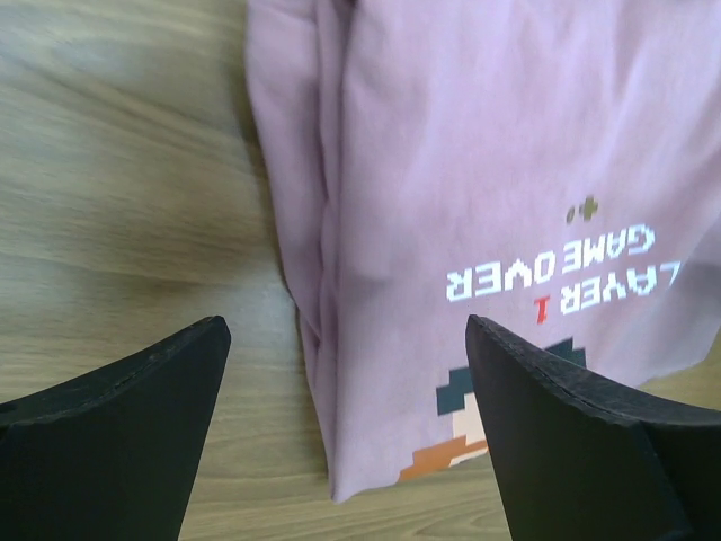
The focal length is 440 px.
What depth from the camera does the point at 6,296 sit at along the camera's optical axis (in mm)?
142

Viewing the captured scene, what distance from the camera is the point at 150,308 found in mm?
162

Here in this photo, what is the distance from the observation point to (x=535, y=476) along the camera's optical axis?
3.64 inches

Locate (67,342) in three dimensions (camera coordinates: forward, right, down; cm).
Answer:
(15.3, -10.4, 2.3)

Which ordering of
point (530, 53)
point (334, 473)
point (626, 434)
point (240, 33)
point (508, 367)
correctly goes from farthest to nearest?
point (334, 473)
point (530, 53)
point (240, 33)
point (508, 367)
point (626, 434)

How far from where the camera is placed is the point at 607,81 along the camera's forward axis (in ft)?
0.619

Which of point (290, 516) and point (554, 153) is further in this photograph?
point (290, 516)

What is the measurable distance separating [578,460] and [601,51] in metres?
0.181

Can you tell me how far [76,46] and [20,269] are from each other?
7.2cm

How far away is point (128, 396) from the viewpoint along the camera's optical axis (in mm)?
88

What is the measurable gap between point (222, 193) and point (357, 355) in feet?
0.266

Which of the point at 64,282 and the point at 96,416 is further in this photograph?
the point at 64,282

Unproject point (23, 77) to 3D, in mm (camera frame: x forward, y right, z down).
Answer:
(127, -99, -58)

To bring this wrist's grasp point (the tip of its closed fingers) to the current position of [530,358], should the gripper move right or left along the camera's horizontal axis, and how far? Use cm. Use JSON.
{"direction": "right", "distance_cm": 4.4}

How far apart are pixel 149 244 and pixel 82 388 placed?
0.258ft

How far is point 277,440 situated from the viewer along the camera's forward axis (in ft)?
0.667

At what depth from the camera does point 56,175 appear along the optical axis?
13.7 centimetres

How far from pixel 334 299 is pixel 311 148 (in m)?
0.058

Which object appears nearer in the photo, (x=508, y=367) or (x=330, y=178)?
(x=508, y=367)

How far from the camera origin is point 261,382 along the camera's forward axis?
0.190 meters

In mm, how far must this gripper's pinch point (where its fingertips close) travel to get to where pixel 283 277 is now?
43

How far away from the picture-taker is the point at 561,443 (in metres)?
0.080

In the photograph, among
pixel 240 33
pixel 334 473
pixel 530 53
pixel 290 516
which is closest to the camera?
pixel 240 33

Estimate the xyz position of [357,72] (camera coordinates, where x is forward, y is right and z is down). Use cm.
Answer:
(14.5, -0.2, -6.7)

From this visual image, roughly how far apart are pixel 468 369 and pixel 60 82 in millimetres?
183

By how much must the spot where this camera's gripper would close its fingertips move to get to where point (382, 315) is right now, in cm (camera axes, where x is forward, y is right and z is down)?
(2.6, 1.3, -0.1)

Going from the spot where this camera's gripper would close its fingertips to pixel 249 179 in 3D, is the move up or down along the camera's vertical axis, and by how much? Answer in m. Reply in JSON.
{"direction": "up", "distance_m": 0.052}
